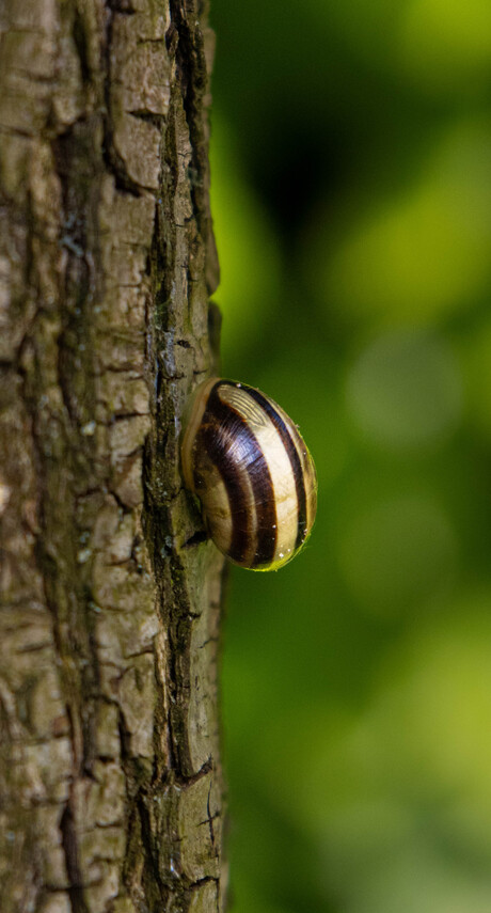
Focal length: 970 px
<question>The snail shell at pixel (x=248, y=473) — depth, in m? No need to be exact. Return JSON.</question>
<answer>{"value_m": 0.10}</answer>
